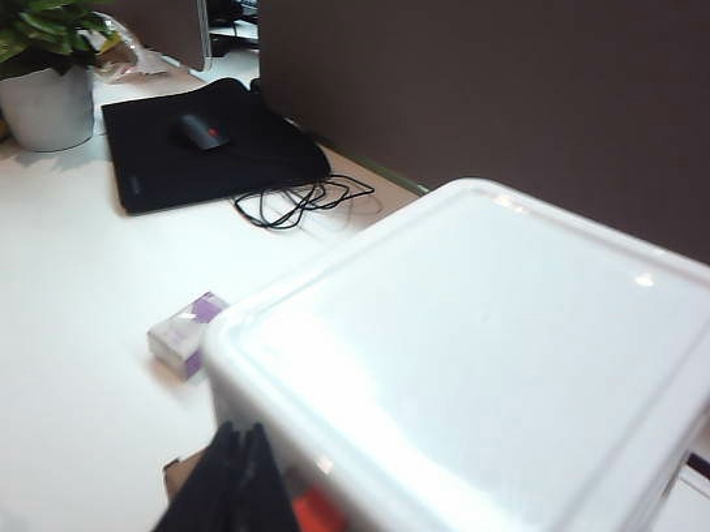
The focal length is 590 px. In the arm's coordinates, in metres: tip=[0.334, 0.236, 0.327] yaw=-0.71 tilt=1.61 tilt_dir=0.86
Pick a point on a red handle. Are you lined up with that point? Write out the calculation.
Red handle: at (313, 511)
Going straight down, the gripper lands: below the picture
Error right in the picture ≈ 0.013 m
Error up in the picture ≈ 0.047 m
Picture right, in the arm's axes = (cos(yaw), sin(yaw)) = (cos(-0.71), sin(-0.71)) = (0.758, -0.652)
Picture up, in the arm's axes = (-sin(yaw), cos(yaw)) = (0.652, 0.758)
Move = error right * picture right + error up * picture up = 0.013 * (0.758, -0.652) + 0.047 * (0.652, 0.758) = (0.040, 0.027) m
Goal = tip + move = (0.334, 0.236) + (0.040, 0.027) = (0.374, 0.263) m
Distance to move = sqrt(0.040^2 + 0.027^2) = 0.048 m
Lined up (within 0.02 m)? 0.048 >= 0.02, so no
